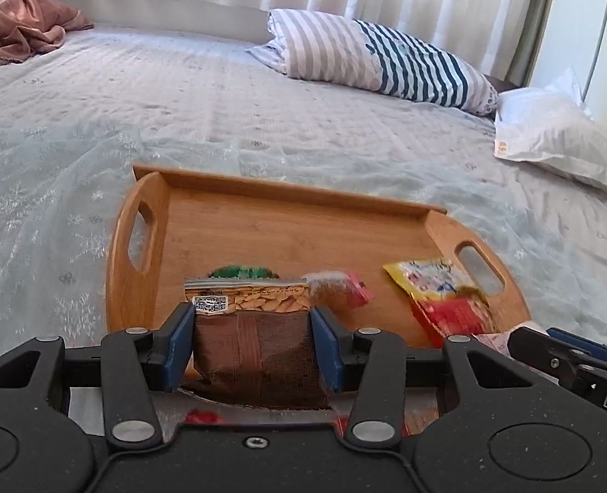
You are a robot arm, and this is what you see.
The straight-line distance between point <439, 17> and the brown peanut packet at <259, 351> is 189 cm.
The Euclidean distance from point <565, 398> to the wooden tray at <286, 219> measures 37 cm.
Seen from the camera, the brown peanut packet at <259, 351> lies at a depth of 14 cm.
